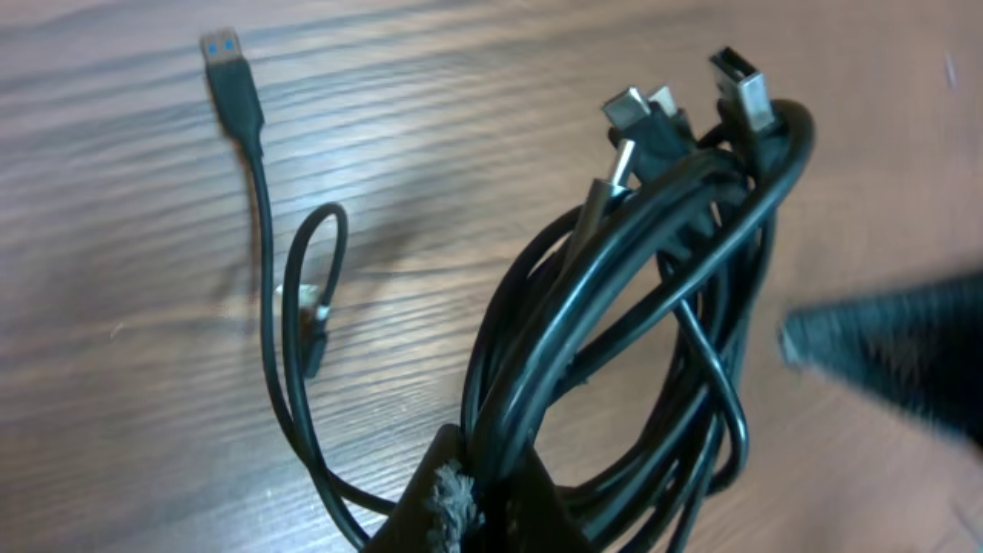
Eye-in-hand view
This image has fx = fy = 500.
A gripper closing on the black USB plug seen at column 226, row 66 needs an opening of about 0.6 inches.
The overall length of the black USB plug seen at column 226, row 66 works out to 1.9 inches.
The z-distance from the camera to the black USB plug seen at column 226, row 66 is 7.4 inches.
